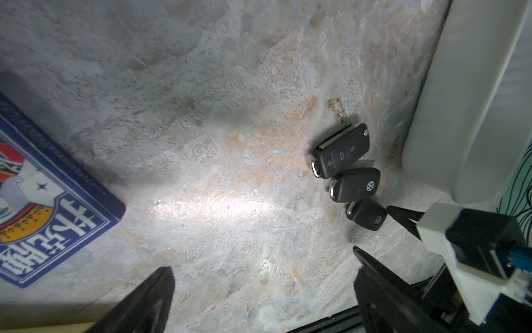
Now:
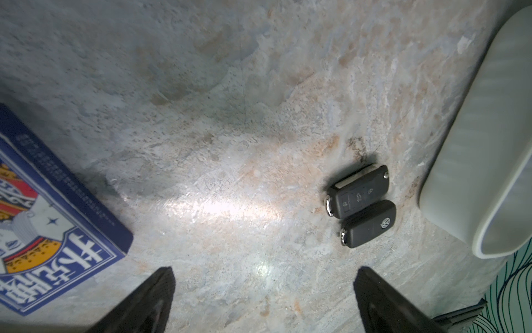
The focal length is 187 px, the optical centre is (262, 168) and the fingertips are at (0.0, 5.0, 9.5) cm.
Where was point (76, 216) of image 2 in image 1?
[65, 181]
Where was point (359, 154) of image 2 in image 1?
[339, 115]
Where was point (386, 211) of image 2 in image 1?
[369, 169]
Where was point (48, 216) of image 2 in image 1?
[36, 181]
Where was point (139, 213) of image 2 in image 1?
[129, 183]
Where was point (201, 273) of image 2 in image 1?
[197, 243]
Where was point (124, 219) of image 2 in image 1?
[115, 190]
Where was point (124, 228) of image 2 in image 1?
[116, 198]
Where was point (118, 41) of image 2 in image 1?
[89, 5]
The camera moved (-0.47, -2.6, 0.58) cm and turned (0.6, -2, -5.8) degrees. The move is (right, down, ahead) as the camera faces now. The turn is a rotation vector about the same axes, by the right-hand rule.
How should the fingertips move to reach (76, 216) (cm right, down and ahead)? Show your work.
Match in image 1: (65, 181)
Lens distortion: small
Without the rotation = (65, 181) rotated by (-0.6, 2, 5.8) degrees = (78, 164)
Shift in y = 164 − 216 = -52 px
Pixels from centre = 164 − 168 = -4 px
Depth = (focal length × move down − pixels from centre × move ahead) ÷ shift = (187 × (-2.6) − (-4) × 0.58) ÷ (-52) = (-486.2 − (-2.32)) ÷ (-52) = -483.88 ÷ (-52) = 9.3 cm
Right of the camera ≈ -9.3 cm
Down from the camera ≈ 2.2 cm
From the fingertips = (right, down, depth) − fingertips = (-9.3, 2.2, 9.3) − (0.0, 5.0, 9.5) = (-9.3, -2.8, -0.2) cm
Between the fingers? no
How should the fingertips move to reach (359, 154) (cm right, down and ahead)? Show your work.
Match in image 1: (339, 115)
Lens distortion: small, but non-square pixels can throw off triangulation
Estimated depth ≈ 17.4 cm
Right of the camera = (x − centre x) × depth ÷ focal length = (359 − 262) × 17.4 ÷ 187 = 9.0 cm
Down from the camera = (y − centre y) × depth ÷ focal length = (154 − 168) × 17.4 ÷ 187 = -1.3 cm
From the fingertips = (right, down, depth) − fingertips = (9.0, -1.3, 17.4) − (0.0, 5.0, 9.5) = (9.0, -6.3, 7.9) cm
Between the fingers? no
